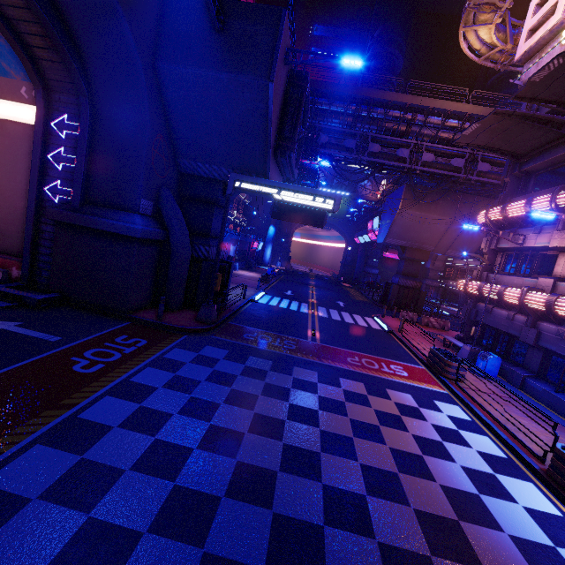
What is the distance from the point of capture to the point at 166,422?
261 inches

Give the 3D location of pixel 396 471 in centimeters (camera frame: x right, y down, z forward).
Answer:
(266, 441, 658)

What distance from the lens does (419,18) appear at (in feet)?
229

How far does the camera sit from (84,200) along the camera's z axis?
12.8 meters

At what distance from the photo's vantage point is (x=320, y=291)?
36.1 m

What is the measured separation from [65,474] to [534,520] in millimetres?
9299

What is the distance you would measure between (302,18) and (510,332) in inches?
3443

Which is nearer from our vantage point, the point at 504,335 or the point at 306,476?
the point at 306,476

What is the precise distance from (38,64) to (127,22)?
4.93 m

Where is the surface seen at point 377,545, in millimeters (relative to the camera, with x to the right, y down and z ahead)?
(1596, 4416, 4750)

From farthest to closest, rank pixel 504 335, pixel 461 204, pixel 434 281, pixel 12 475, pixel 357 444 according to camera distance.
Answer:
pixel 434 281, pixel 461 204, pixel 504 335, pixel 357 444, pixel 12 475

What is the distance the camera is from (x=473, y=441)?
8539 mm

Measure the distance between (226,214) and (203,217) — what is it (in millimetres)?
3214

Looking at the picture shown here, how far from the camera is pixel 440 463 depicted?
723cm

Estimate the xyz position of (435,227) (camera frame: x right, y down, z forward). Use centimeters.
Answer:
(1672, -602, 3084)

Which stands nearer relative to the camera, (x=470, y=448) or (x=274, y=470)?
(x=274, y=470)

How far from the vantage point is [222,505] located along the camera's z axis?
16.0ft

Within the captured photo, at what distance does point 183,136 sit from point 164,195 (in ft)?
9.85

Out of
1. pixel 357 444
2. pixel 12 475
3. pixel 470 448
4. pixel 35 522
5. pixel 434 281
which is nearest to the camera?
pixel 35 522

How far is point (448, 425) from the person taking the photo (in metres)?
9.22

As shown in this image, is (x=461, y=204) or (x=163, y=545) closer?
(x=163, y=545)

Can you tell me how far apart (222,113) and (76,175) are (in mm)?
6985

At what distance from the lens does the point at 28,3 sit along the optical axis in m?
9.32
